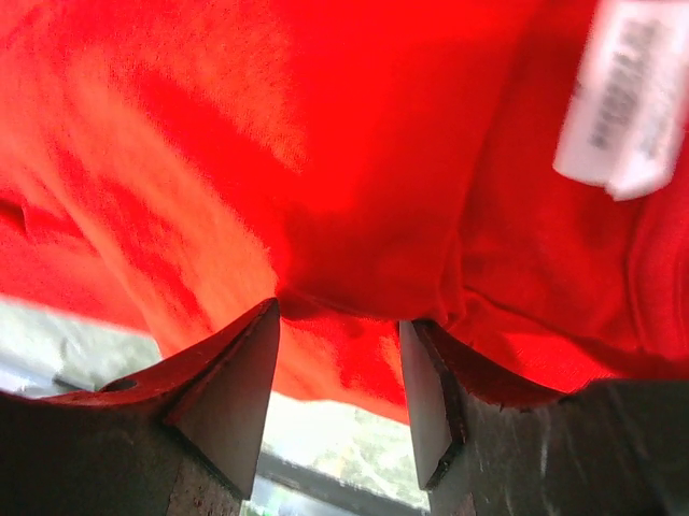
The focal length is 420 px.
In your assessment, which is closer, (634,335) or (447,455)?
(447,455)

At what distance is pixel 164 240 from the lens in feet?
0.557

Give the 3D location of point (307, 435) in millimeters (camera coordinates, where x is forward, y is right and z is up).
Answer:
(324, -35, -138)

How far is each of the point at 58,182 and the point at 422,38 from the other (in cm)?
16.0

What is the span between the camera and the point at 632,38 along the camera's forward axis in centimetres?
7.5

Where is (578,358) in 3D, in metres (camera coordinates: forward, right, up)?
(0.132, 0.071, -0.032)

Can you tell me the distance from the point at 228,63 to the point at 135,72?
0.111 feet

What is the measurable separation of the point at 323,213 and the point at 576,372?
9.6cm

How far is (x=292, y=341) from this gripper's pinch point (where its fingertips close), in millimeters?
32

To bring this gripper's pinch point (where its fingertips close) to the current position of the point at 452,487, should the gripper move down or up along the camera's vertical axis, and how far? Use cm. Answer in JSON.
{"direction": "down", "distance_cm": 2.2}

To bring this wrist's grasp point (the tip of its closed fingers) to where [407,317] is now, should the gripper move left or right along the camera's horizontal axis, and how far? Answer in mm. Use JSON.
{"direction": "right", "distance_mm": 23}

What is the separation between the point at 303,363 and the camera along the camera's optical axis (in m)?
0.175

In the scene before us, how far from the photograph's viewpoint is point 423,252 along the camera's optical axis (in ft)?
0.421

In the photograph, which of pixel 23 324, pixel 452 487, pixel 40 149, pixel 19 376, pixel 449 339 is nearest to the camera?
pixel 452 487

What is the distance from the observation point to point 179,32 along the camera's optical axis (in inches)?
4.42

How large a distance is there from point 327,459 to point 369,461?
0.188ft

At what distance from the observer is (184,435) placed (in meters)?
0.068

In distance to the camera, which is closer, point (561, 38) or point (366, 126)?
point (561, 38)

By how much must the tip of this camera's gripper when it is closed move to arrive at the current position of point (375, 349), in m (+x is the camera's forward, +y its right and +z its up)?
(0.008, 0.013, -0.016)

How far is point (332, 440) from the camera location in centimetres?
30.9

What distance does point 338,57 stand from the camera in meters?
0.103

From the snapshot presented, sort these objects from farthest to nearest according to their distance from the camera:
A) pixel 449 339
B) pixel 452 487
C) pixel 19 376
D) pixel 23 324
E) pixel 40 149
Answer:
pixel 19 376 > pixel 23 324 > pixel 40 149 > pixel 449 339 > pixel 452 487

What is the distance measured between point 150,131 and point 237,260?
53mm

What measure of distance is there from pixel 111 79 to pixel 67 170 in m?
0.057

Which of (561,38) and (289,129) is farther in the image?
(289,129)

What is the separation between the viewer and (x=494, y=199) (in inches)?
4.56

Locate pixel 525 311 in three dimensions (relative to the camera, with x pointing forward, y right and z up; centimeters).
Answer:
(13.0, 5.3, -1.7)
